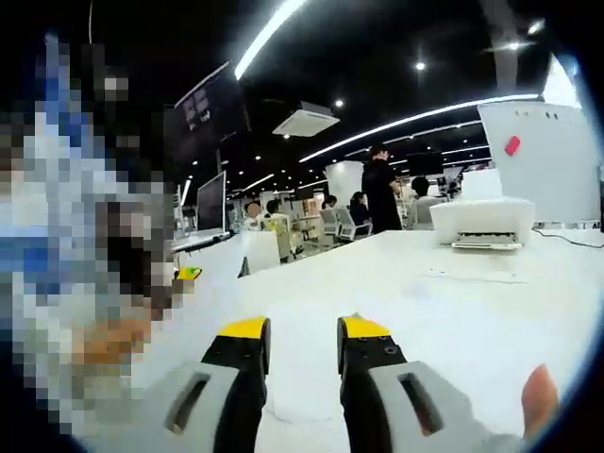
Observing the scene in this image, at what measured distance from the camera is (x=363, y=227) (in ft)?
9.831

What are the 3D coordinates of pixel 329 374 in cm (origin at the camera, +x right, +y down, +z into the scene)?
(3.1, 16.9, 18.4)

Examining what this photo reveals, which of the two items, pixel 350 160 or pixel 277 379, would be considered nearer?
pixel 277 379

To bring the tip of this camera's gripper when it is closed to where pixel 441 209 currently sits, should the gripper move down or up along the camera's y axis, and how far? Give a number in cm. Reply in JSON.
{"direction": "up", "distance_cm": 12.2}

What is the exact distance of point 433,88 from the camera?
219.6cm

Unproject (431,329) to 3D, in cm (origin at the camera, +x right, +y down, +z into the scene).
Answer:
(18.3, 14.3, 21.2)

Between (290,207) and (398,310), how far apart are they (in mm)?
5018

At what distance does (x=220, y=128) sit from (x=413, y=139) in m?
5.612

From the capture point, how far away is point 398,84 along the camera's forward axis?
2.323 m

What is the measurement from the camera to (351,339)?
0.271 feet

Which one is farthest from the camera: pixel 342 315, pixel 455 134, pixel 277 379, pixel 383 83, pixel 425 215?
pixel 455 134

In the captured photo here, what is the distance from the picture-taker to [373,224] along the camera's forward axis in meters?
2.297

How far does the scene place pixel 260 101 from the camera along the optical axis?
8.841 feet

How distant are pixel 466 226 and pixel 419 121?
4.540 m

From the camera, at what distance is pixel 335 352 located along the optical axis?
223 millimetres

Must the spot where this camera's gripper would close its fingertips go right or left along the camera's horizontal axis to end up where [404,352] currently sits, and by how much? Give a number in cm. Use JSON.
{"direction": "right", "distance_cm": 11.6}

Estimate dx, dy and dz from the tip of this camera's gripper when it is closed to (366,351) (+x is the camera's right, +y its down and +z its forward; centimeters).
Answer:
(1.6, -0.2, -5.7)

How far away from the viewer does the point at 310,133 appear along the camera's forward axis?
11.749 ft

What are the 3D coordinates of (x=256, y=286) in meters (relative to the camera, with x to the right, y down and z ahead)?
(-0.129, 0.159, 0.525)

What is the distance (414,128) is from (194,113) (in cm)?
512.8

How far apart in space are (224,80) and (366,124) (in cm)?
406.1

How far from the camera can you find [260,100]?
266.7cm

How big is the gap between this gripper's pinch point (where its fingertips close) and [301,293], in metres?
0.332

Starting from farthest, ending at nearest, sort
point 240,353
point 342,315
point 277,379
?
point 342,315
point 277,379
point 240,353

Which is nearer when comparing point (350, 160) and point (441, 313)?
point (441, 313)

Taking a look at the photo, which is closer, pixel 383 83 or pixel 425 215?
pixel 425 215

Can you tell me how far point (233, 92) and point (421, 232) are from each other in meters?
1.068
